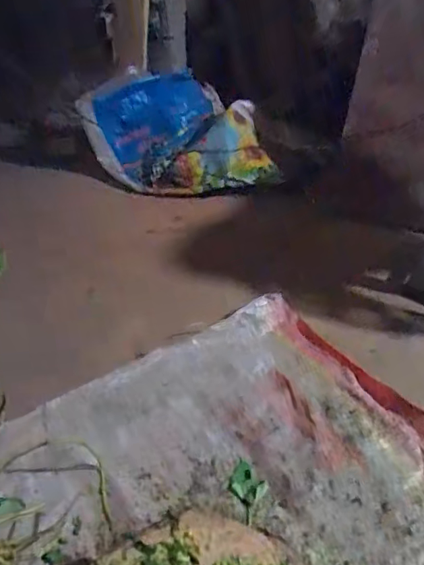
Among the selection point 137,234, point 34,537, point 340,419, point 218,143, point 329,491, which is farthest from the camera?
point 218,143

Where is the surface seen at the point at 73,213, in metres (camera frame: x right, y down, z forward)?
(-0.389, -0.196, 1.408)

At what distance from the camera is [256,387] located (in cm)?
97.8

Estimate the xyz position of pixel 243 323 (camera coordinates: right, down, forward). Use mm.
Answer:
(67, 89, 1101)

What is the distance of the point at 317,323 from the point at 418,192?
1.342ft

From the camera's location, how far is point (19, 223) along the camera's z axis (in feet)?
4.372

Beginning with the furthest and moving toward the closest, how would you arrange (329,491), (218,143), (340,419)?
(218,143) > (340,419) > (329,491)

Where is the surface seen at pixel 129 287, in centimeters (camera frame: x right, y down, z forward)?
(-23.5, 1.3, 142.4)

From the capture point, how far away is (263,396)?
0.966 m

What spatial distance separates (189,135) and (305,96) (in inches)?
15.10

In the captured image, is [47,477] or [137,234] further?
[137,234]

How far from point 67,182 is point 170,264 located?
38.2cm

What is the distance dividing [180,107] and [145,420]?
976 mm

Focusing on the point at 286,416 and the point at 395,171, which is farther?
the point at 395,171

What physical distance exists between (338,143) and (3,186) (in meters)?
0.913

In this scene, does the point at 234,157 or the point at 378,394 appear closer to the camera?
the point at 378,394

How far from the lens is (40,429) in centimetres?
91.4

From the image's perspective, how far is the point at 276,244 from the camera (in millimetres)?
1433

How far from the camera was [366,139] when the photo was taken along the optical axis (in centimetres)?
132.2

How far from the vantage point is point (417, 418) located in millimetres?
947

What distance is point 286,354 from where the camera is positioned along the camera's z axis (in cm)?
105.6

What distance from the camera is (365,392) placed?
99.3cm

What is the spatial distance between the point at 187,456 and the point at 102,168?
3.271 feet
